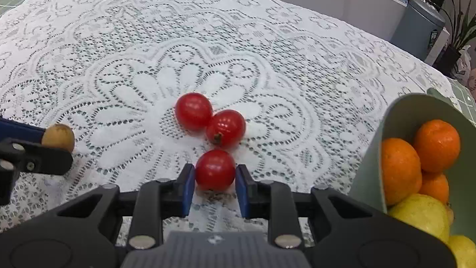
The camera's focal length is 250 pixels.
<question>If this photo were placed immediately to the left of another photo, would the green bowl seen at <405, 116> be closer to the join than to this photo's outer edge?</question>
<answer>yes</answer>
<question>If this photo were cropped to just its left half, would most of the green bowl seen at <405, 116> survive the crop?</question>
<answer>no</answer>
